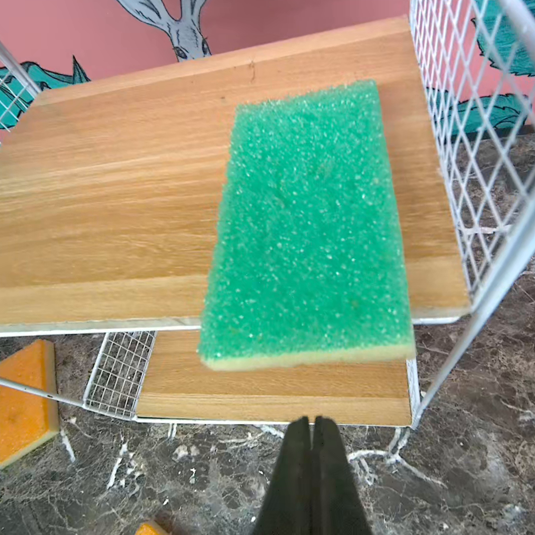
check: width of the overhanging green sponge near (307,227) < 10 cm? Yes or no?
Yes
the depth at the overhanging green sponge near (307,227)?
About 0.122 m
